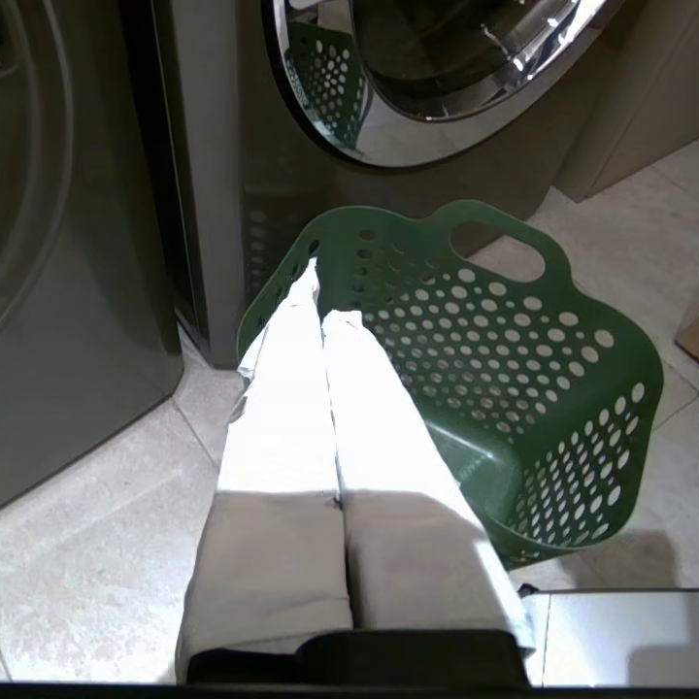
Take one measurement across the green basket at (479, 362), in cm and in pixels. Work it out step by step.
Physical size ≈ 40.3 cm
Endpoints: (307, 226), (638, 489)
Size in the image = √((638 − 307)² + (489 − 226)²) = 423 px
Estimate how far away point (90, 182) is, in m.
0.544
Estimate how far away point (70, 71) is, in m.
0.461
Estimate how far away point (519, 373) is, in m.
0.748
